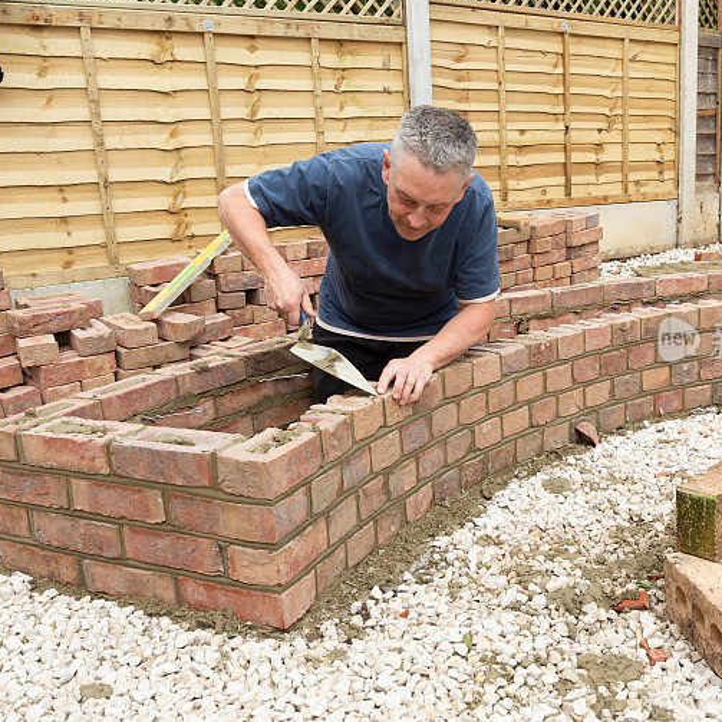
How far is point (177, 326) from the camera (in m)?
4.660
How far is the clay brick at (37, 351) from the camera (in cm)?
429.3
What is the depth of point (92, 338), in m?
4.500
